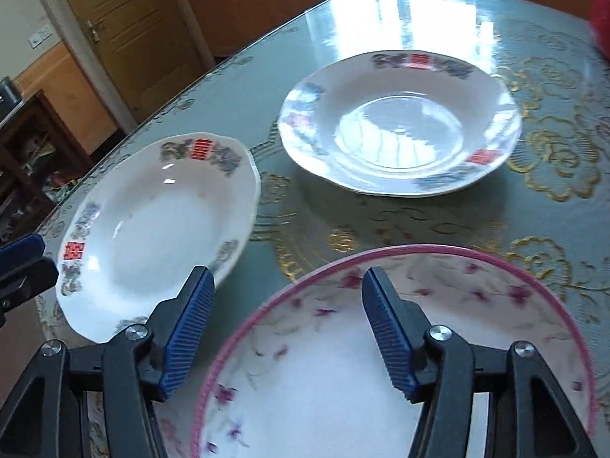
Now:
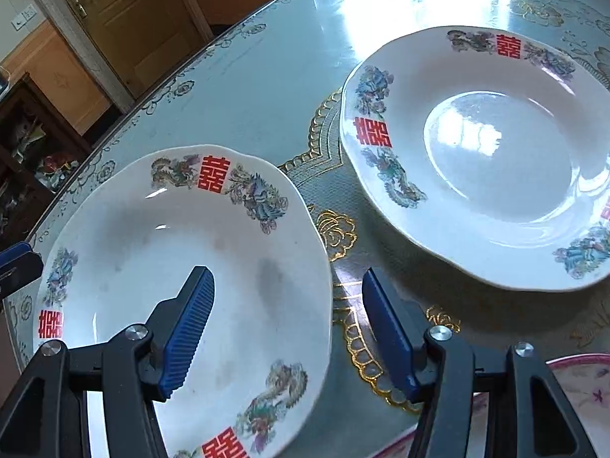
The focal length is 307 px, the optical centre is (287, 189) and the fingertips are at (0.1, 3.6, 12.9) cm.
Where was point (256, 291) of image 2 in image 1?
[220, 216]
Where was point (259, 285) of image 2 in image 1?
[222, 211]
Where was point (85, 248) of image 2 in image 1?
[108, 201]
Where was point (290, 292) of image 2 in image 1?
[239, 218]
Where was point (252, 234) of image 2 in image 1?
[220, 181]
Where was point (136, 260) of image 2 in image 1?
[145, 211]
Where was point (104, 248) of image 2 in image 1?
[121, 202]
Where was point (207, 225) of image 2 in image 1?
[195, 182]
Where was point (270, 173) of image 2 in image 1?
[237, 146]
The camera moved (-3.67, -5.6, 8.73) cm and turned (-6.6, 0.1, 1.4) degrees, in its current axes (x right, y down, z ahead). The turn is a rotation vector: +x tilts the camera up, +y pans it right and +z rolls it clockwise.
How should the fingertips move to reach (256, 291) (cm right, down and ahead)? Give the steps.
Match in image 1: (220, 216)
Lens distortion: small
Corrected for the turn = (220, 216) rotated by (6.6, -0.1, -1.4) degrees = (220, 182)
Shift in y = 182 − 291 = -109 px
Pixels from centre = 182 − 189 = -7 px
Depth = (focal length × move down − pixels from centre × move ahead) ÷ shift = (307 × (-5.6) − (-7) × 8.73) ÷ (-109) = (-1719.2 − (-61.11)) ÷ (-109) = -1658.09 ÷ (-109) = 15.2 cm
Right of the camera ≈ -1.6 cm
Down from the camera ≈ 5.3 cm
From the fingertips = (right, down, depth) − fingertips = (-1.6, 5.3, 15.2) − (0.1, 3.6, 12.9) = (-1.7, 1.7, 2.3) cm
Between the fingers? no
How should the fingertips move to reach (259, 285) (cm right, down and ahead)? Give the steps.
Match in image 1: (222, 211)
Lens distortion: small
Corrected for the turn = (222, 211) rotated by (6.6, -0.1, -1.4) degrees = (222, 177)
Shift in y = 177 − 285 = -108 px
Pixels from centre = 177 − 189 = -12 px
Depth = (focal length × move down − pixels from centre × move ahead) ÷ shift = (307 × (-5.6) − (-12) × 8.73) ÷ (-108) = (-1719.2 − (-104.76)) ÷ (-108) = -1614.44 ÷ (-108) = 14.9 cm
Right of the camera ≈ -1.4 cm
Down from the camera ≈ 4.9 cm
From the fingertips = (right, down, depth) − fingertips = (-1.4, 4.9, 14.9) − (0.1, 3.6, 12.9) = (-1.5, 1.3, 2.0) cm
Between the fingers? no
